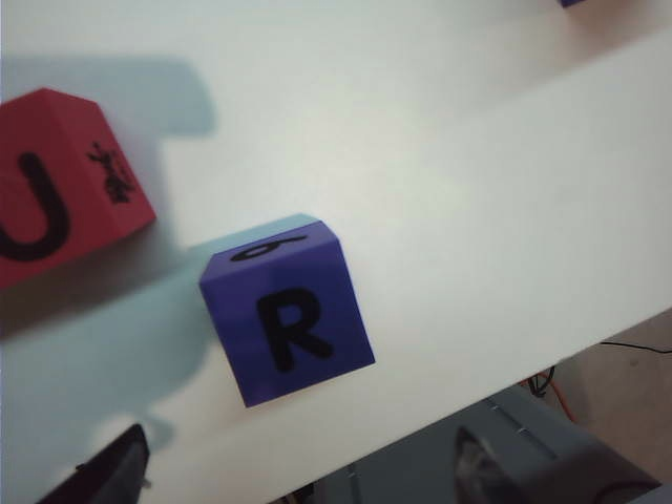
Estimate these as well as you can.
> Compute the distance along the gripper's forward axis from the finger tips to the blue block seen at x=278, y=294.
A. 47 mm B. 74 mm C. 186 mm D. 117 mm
B. 74 mm
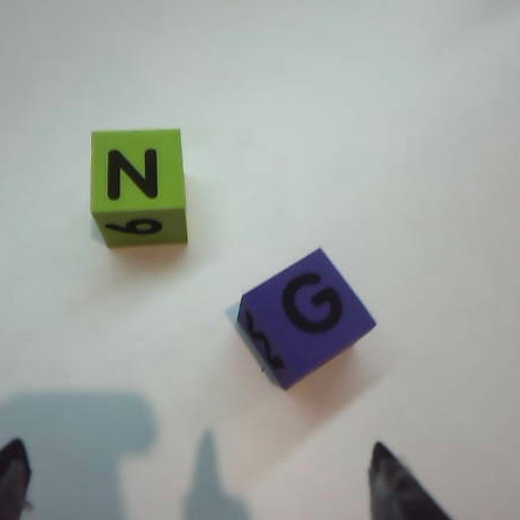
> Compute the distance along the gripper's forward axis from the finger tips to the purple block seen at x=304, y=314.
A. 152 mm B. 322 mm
A. 152 mm
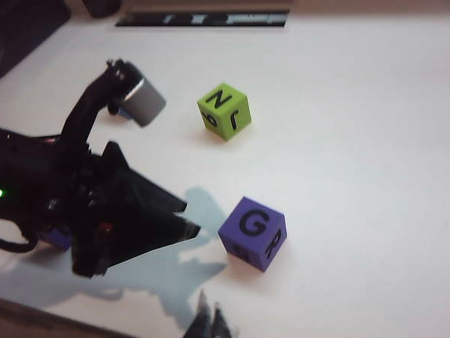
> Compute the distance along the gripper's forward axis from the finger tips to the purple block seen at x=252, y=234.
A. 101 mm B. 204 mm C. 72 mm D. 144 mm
B. 204 mm
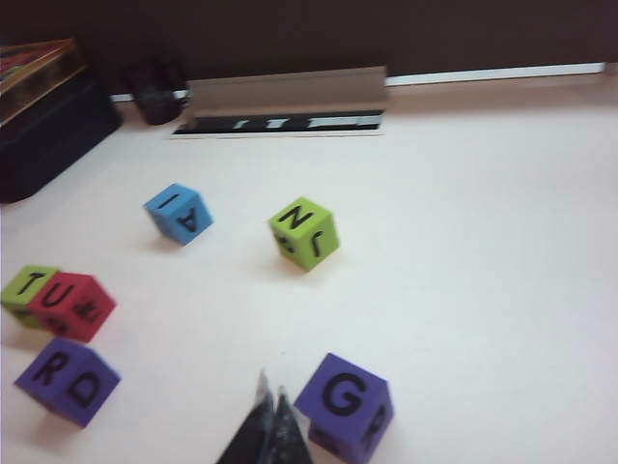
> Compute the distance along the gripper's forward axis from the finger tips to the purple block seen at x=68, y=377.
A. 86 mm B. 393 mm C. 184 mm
C. 184 mm
